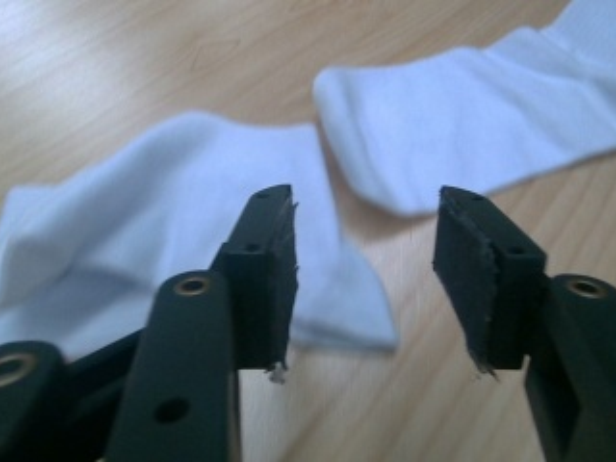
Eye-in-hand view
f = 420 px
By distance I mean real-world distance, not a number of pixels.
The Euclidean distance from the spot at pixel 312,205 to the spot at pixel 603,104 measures 6.2 inches.
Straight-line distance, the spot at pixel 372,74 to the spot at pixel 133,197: 5.0 inches.
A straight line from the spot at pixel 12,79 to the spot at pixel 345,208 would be 6.9 inches long.
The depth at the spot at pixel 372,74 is 8.1 inches.
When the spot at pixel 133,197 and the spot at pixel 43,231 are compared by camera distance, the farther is the spot at pixel 133,197.
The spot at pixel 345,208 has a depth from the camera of 6.6 inches.
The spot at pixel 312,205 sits 6.2 inches from the camera.
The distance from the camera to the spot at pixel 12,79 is 8.4 inches.
